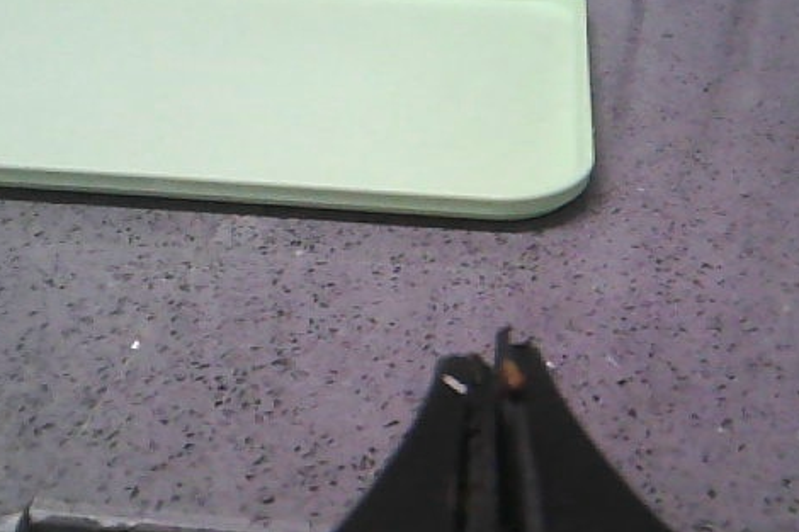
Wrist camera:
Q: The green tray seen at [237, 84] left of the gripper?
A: Yes.
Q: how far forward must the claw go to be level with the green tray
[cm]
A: Approx. 28.4 cm.
